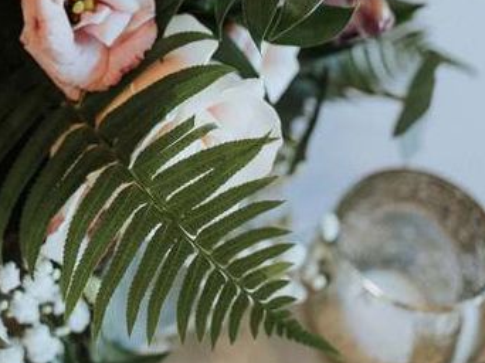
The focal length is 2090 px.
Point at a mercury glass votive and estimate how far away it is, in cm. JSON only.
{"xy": [404, 275], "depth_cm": 86.5}
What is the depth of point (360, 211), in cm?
88.0
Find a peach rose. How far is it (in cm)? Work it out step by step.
Position in the image: (214, 101)
Edge pixels: (165, 57), (275, 158)
Span in pixels = sqrt((275 - 165)^2 + (158 - 57)^2) = 149 px
Real span ≈ 5.3 cm
Distance from the camera = focal length * real span / span in pixels = 2090 * 5.3 / 149 = 74.3 cm
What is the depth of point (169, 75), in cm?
74.2
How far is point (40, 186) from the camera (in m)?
0.748
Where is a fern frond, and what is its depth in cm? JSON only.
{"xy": [143, 207], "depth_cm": 72.9}
